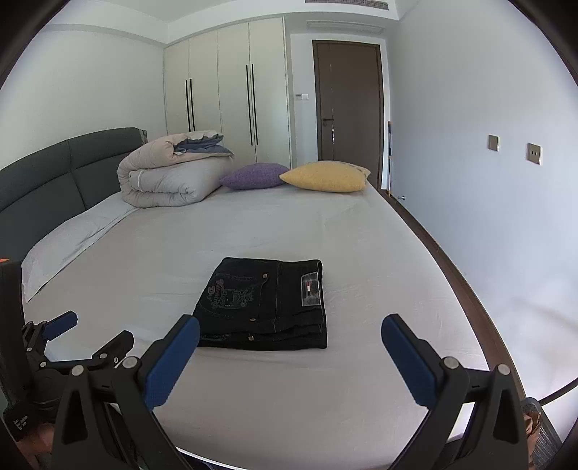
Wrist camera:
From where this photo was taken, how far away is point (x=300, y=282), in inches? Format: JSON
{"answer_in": 18.3}
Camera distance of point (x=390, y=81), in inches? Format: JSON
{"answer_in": 87.4}
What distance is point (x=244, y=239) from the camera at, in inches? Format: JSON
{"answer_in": 28.8}
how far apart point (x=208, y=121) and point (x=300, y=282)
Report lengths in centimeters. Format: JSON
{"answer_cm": 262.1}
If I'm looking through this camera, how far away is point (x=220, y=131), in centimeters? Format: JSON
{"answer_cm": 231.3}
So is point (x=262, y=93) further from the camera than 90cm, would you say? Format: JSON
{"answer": true}
